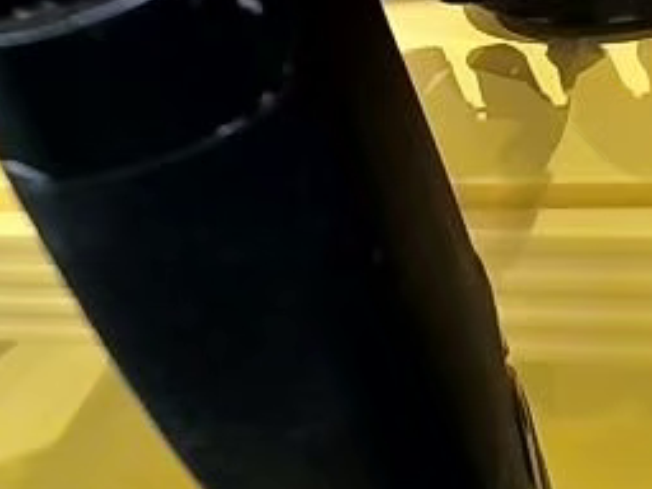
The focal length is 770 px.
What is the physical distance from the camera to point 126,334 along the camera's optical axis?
2.66 inches

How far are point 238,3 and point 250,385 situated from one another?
3.1 cm

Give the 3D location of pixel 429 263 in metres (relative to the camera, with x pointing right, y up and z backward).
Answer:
(0.009, -0.002, -0.067)

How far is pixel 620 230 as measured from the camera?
0.445 ft

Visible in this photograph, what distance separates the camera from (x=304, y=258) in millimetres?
62

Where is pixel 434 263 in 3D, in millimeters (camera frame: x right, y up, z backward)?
(10, -2, -68)

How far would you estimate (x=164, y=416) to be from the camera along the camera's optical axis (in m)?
0.07

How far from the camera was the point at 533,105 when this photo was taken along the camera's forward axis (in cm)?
17.0

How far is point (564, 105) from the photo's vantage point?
0.17m

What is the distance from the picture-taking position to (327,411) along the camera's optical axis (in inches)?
2.67

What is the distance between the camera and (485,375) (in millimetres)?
74

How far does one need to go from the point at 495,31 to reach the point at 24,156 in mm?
162

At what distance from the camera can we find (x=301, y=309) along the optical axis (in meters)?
0.06

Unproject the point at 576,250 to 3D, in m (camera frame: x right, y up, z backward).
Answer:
(0.047, -0.001, -0.139)
